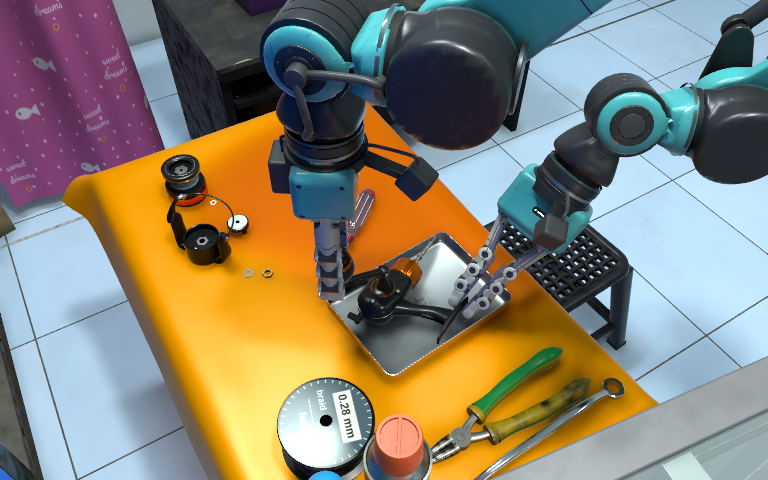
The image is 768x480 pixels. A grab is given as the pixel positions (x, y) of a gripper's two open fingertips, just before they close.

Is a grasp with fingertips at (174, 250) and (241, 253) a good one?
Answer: Yes

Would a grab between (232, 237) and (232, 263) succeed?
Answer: Yes

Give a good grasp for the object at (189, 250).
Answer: [[175, 265], [234, 224]]

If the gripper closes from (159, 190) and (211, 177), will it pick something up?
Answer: Yes

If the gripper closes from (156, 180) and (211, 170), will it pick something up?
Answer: Yes

